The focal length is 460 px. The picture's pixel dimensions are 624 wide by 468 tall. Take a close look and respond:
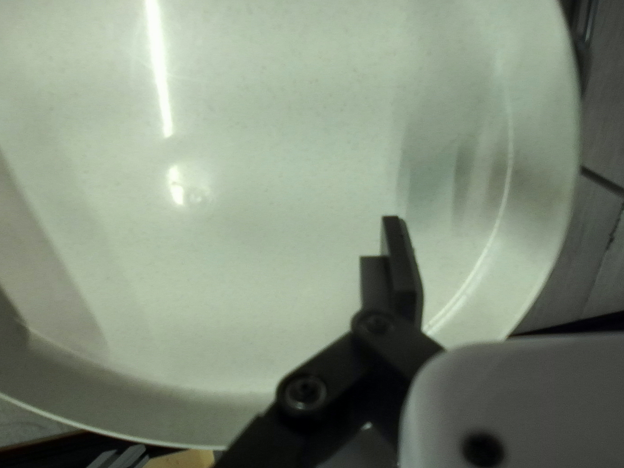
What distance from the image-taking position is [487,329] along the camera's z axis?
7.06 inches

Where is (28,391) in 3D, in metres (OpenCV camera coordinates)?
(-0.122, 0.068, 0.212)

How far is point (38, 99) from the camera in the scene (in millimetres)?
159

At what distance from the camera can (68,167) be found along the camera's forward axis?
175 millimetres

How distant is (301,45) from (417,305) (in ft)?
0.293

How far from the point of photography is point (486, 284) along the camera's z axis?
178 mm

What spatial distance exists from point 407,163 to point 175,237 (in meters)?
0.096

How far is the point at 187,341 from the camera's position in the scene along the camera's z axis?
0.717ft

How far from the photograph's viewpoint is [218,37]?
0.483 ft

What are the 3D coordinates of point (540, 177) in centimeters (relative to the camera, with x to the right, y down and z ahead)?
(7.5, -1.8, 14.7)

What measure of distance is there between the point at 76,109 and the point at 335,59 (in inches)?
3.46

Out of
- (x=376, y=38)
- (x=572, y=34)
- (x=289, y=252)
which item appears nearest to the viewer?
(x=376, y=38)

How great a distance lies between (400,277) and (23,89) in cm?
13.4

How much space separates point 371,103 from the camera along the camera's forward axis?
156 mm

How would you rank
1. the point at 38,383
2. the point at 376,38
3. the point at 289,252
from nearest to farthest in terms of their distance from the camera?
the point at 376,38, the point at 289,252, the point at 38,383

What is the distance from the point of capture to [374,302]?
12.1cm

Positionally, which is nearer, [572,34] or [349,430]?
[349,430]

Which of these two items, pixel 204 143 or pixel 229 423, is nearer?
pixel 204 143

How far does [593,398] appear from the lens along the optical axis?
7.0 cm

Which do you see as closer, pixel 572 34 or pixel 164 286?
pixel 164 286

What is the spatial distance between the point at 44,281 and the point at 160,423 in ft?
0.273

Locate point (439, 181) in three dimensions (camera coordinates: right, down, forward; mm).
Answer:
(46, -19, 167)

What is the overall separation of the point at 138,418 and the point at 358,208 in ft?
0.476
